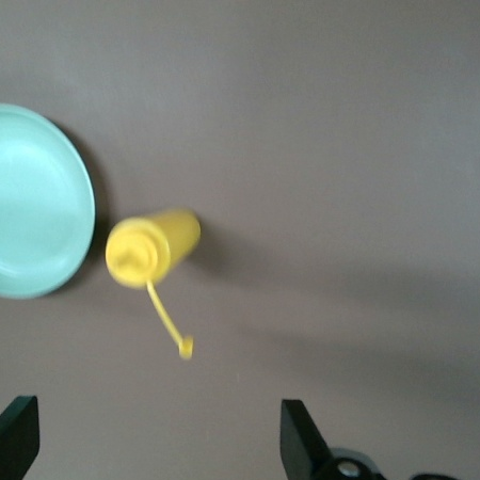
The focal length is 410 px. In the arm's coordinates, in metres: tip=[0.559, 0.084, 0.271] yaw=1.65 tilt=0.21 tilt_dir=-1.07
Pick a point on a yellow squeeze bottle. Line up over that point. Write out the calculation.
Yellow squeeze bottle: at (146, 245)
Spot straight below the gripper: (226, 264)
Gap right in the image ≈ -0.041 m
Gap up in the image ≈ 0.043 m
Image right, in the arm's axes = (cos(yaw), sin(yaw)) = (cos(1.65), sin(1.65)) = (-0.079, 0.997)
Image up, in the arm's axes = (-sin(yaw), cos(yaw)) = (-0.997, -0.079)
Move = gap right × image right + gap up × image up = -0.041 × (-0.079, 0.997) + 0.043 × (-0.997, -0.079) = (-0.040, -0.044) m
New position = tip + move = (0.559, 0.084) + (-0.040, -0.044) = (0.519, 0.040) m
Length of the move = √((-0.040)² + (-0.044)²) = 0.059 m
Lined up already (within 0.02 m)? 0.059 ≥ 0.02, so no
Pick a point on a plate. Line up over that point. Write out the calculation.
Plate: at (11, 203)
Spot straight below the gripper: (226, 264)
Gap right in the image ≈ -0.235 m
Gap up in the image ≈ 0.063 m
Image right, in the arm's axes = (cos(yaw), sin(yaw)) = (cos(1.65), sin(1.65)) = (-0.079, 0.997)
Image up, in the arm's axes = (-sin(yaw), cos(yaw)) = (-0.997, -0.079)
Move = gap right × image right + gap up × image up = -0.235 × (-0.079, 0.997) + 0.063 × (-0.997, -0.079) = (-0.044, -0.239) m
New position = tip + move = (0.559, 0.084) + (-0.044, -0.239) = (0.515, -0.155) m
Length of the move = √((-0.044)² + (-0.239)²) = 0.243 m
Lined up already (within 0.02 m)? 0.243 ≥ 0.02, so no
